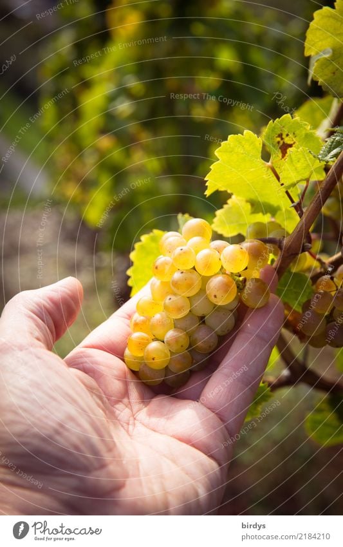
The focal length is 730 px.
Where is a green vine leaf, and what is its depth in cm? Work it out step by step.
Pixel: (143, 259)
Endpoints: (131, 296), (154, 230)
Apparent size = sqrt((154 - 131)^2 + (296 - 230)^2) = 70 px
True size: about 4.7 cm
Depth = focal length * true size / apparent size = 730 * 4.7 / 70 = 49.0 cm
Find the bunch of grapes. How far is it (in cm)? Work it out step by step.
Pixel: (192, 302)
Endpoints: (141, 379), (249, 239)
Apparent size = sqrt((249 - 141)^2 + (379 - 239)^2) = 177 px
True size: about 10.7 cm
Depth = focal length * true size / apparent size = 730 * 10.7 / 177 = 44.1 cm
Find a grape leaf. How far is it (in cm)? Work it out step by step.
Pixel: (248, 176)
Endpoints: (220, 146), (293, 226)
Apparent size = sqrt((293 - 220)^2 + (226 - 146)^2) = 108 px
True size: about 6.4 cm
Depth = focal length * true size / apparent size = 730 * 6.4 / 108 = 43.3 cm
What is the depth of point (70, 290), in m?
0.465
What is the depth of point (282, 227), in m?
0.462
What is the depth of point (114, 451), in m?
0.426
